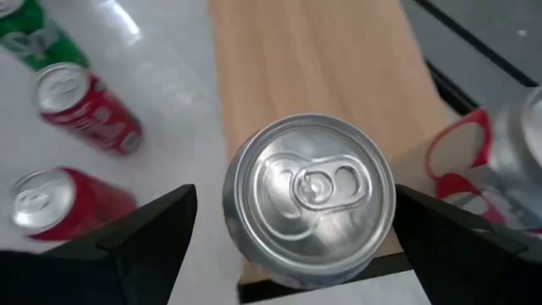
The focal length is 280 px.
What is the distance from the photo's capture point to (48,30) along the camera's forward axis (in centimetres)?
31.7

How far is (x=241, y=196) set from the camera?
8.8 cm

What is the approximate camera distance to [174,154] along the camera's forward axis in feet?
1.207

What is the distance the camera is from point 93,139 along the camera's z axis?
299 millimetres

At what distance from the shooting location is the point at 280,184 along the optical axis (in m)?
0.091

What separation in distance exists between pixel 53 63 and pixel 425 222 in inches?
17.10

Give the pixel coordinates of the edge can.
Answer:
(308,199)

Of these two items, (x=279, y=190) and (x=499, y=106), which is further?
(x=499, y=106)

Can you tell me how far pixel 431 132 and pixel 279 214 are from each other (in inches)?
7.72

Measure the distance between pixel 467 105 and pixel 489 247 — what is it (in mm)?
461

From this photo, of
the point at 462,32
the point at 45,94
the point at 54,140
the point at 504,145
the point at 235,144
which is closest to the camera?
the point at 504,145

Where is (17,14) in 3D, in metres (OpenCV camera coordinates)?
(-0.266, -0.144, 0.286)

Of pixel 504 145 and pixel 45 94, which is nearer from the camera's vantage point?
pixel 504 145

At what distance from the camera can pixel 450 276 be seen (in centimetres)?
7.8

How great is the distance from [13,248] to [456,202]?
0.448 meters

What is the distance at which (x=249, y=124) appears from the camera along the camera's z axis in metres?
0.225

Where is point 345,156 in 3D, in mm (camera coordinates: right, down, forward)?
(25, 1, 92)

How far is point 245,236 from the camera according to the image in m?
0.087
